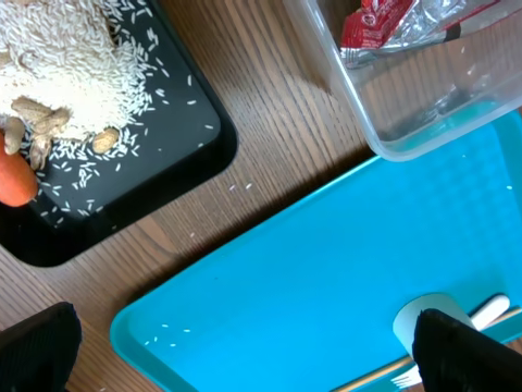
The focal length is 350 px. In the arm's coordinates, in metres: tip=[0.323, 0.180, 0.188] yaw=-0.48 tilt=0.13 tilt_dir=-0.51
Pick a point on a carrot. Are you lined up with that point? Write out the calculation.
Carrot: pixel (1, 170)
Where the gripper would land: (215, 127)
Offset right in the picture ≈ -0.147 m
Offset up in the picture ≈ -0.019 m
Picture right, in the arm's axes = (cos(yaw), sin(yaw)) = (cos(-0.48), sin(-0.48)) = (0.887, -0.462)
Picture up, in the arm's axes = (-sin(yaw), cos(yaw)) = (0.462, 0.887)
Move = offset right × picture right + offset up × picture up = -0.147 × (0.887, -0.462) + (-0.019) × (0.462, 0.887) = (-0.139, 0.051) m
Target = tip + move = (0.323, 0.180) + (-0.139, 0.051) = (0.184, 0.231) m
Length of the move = √((-0.139)² + 0.051²) = 0.148 m
Lined up (within 0.02 m)? 0.148 ≥ 0.02, so no
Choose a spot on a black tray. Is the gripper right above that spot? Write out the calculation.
Black tray: pixel (187, 150)
Where the gripper would land: (215, 127)
Offset right in the picture ≈ -0.022 m
Offset up in the picture ≈ -0.018 m
Picture right, in the arm's axes = (cos(yaw), sin(yaw)) = (cos(-0.48), sin(-0.48)) = (0.887, -0.462)
Picture up, in the arm's axes = (-sin(yaw), cos(yaw)) = (0.462, 0.887)
Move = offset right × picture right + offset up × picture up = -0.022 × (0.887, -0.462) + (-0.018) × (0.462, 0.887) = (-0.028, -0.006) m
Target = tip + move = (0.323, 0.180) + (-0.028, -0.006) = (0.295, 0.174) m
Length of the move = √((-0.028)² + (-0.006)²) = 0.029 m
Lined up (within 0.02 m)? 0.029 ≥ 0.02, so no
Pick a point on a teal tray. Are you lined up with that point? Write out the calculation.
Teal tray: pixel (270, 319)
Where the gripper would land: (215, 127)
Offset right in the picture ≈ 0.050 m
Offset up in the picture ≈ -0.204 m
Picture right, in the arm's axes = (cos(yaw), sin(yaw)) = (cos(-0.48), sin(-0.48)) = (0.887, -0.462)
Picture up, in the arm's axes = (-sin(yaw), cos(yaw)) = (0.462, 0.887)
Move = offset right × picture right + offset up × picture up = 0.050 × (0.887, -0.462) + (-0.204) × (0.462, 0.887) = (-0.050, -0.204) m
Target = tip + move = (0.323, 0.180) + (-0.050, -0.204) = (0.273, -0.024) m
Length of the move = √((-0.050)² + (-0.204)²) = 0.210 m
Lined up (within 0.02 m)? 0.210 ≥ 0.02, so no
